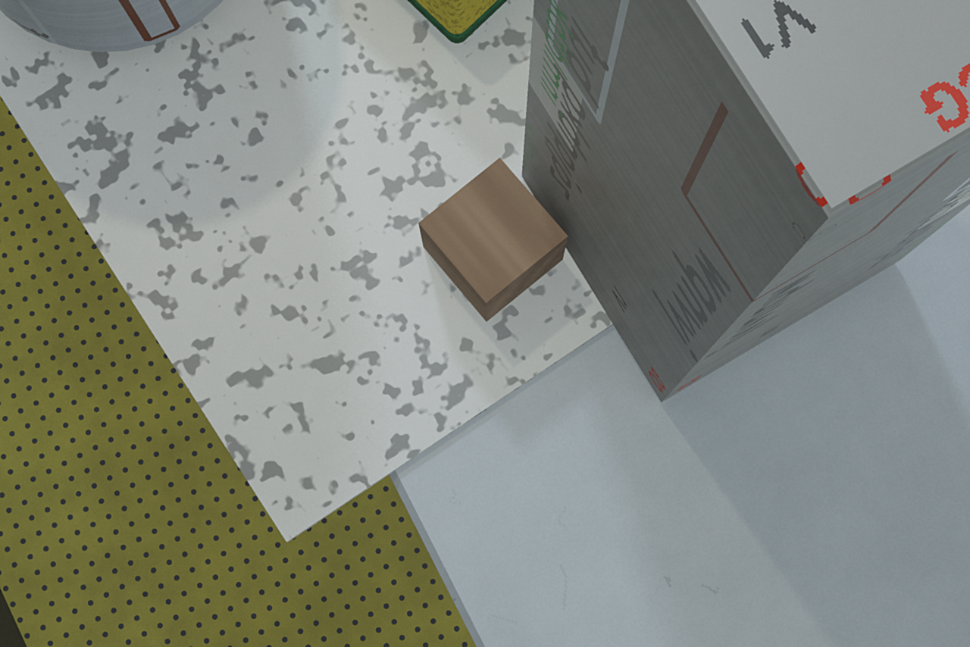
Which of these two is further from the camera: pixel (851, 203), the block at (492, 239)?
the block at (492, 239)
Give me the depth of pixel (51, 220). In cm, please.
124.2 centimetres
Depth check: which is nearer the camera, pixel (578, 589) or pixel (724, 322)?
pixel (724, 322)
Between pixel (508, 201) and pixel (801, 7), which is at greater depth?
pixel (508, 201)
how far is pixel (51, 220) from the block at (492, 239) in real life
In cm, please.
95.0 centimetres
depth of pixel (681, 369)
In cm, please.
33.9 centimetres
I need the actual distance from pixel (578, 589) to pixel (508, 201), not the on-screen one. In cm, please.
10.2 centimetres
